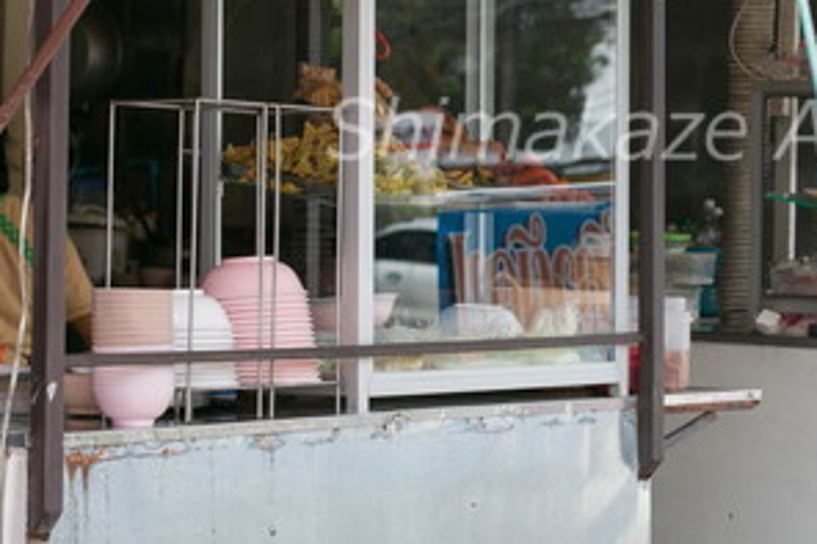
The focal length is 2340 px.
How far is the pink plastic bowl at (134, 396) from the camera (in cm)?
473.0
